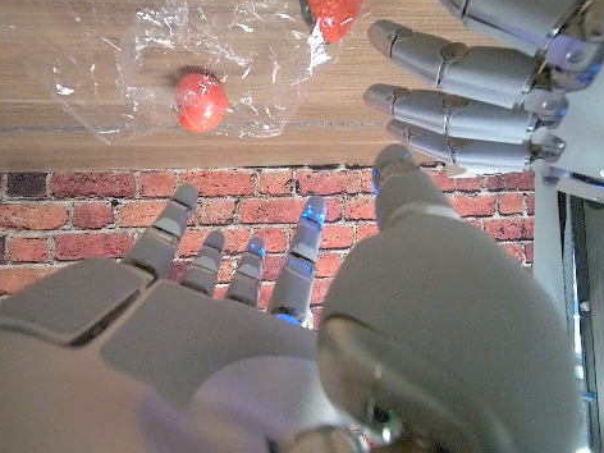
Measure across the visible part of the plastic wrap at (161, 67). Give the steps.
Physical size ≈ 30.3 cm
Edge pixels: (28, 67), (320, 67)
Size in pixels = 320 − 28 = 292 px
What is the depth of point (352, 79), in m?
0.35
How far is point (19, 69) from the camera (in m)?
0.29
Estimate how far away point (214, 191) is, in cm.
71.6
